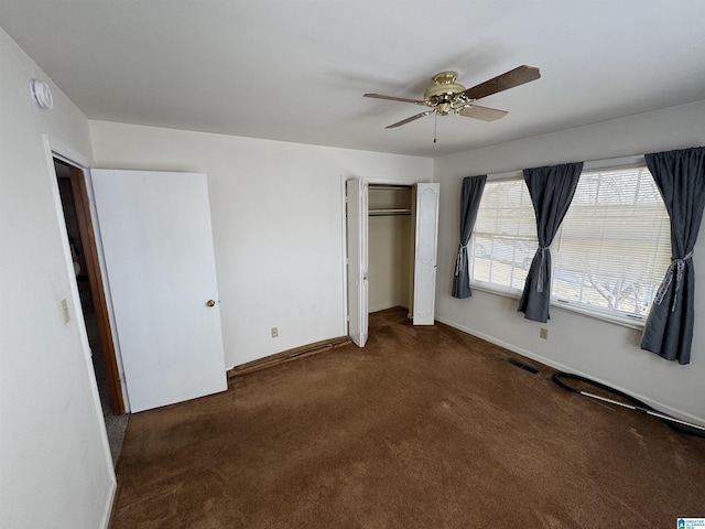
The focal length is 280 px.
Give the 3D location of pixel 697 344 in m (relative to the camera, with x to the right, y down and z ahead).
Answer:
(2.60, 0.60, 2.08)

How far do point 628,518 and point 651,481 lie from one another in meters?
0.41

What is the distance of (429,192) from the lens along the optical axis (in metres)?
3.67

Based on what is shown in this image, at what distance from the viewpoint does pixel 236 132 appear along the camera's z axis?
2.54m

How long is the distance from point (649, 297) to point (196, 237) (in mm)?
3814

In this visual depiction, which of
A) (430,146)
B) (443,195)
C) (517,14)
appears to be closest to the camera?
(517,14)

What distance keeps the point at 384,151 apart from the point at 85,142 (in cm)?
281

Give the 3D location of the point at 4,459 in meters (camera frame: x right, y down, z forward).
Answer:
(-1.04, 0.58, 0.83)

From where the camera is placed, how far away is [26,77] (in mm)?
1257

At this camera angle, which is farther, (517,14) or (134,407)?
(134,407)

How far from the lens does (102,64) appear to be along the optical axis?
139 centimetres

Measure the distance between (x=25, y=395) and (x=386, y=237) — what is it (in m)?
3.98

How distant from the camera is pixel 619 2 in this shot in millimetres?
1021

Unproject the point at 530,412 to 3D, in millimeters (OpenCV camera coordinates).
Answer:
(1458, 1214, 2268)

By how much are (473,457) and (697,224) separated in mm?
2315

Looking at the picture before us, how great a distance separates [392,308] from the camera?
4.75m

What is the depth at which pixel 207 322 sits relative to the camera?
2.50m

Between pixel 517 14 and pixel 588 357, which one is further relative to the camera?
pixel 588 357

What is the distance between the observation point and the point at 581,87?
5.62 feet

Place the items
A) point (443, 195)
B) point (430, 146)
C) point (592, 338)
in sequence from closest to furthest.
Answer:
point (592, 338), point (430, 146), point (443, 195)

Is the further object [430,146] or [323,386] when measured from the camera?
[430,146]

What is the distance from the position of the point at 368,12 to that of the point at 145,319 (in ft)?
8.45

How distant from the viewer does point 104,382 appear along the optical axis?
2.71m
